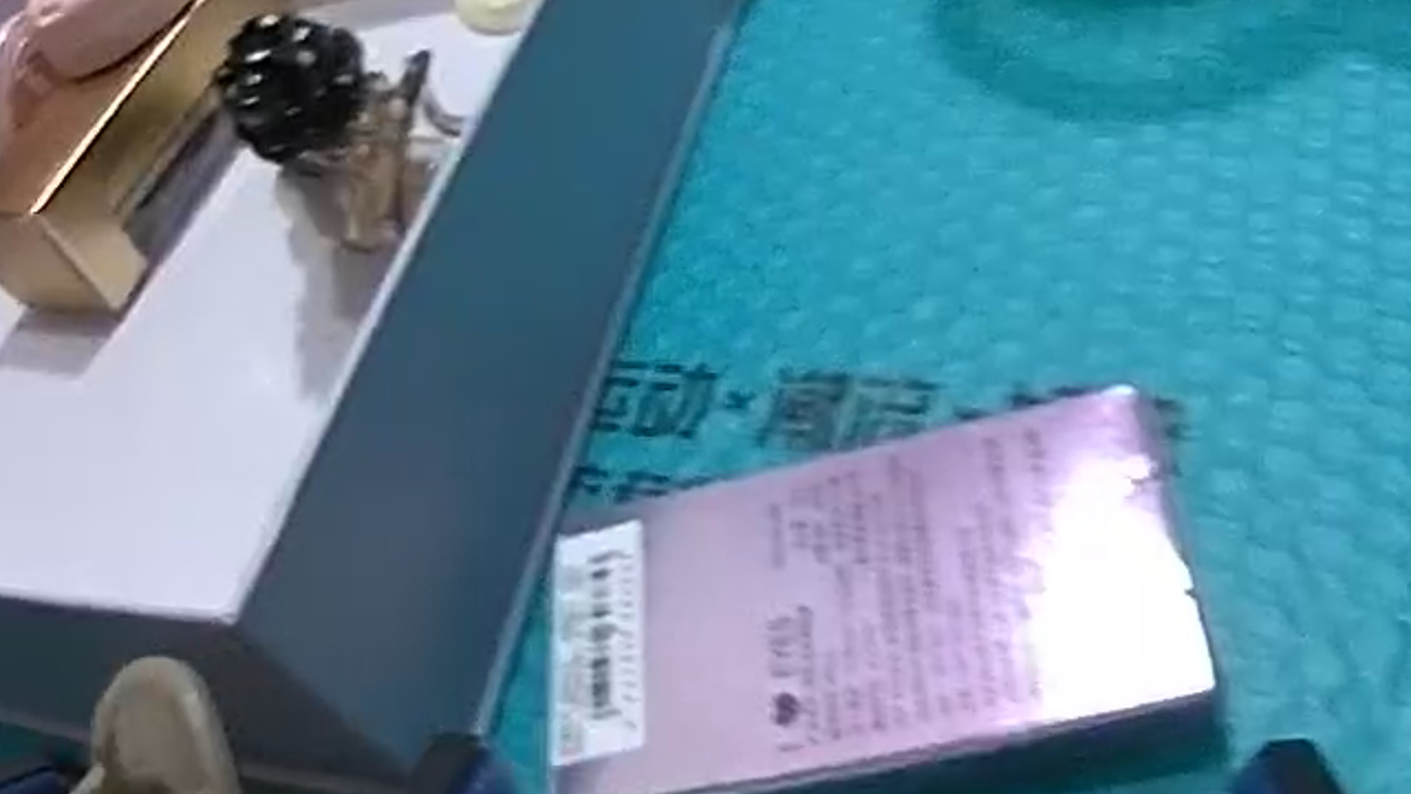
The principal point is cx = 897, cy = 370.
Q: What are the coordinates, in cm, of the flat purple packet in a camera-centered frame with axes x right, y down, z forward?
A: 0.1, 2.9, 17.8
